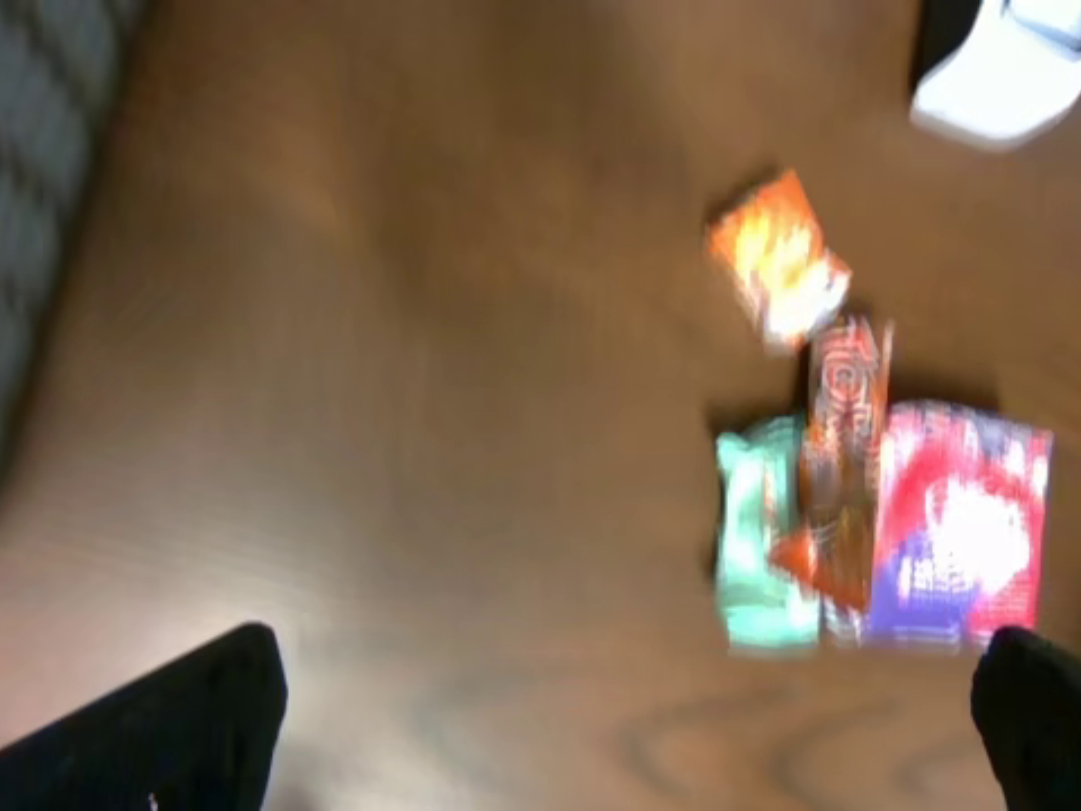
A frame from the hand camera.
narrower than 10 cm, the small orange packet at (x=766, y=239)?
Yes
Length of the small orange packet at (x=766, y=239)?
7.9 cm
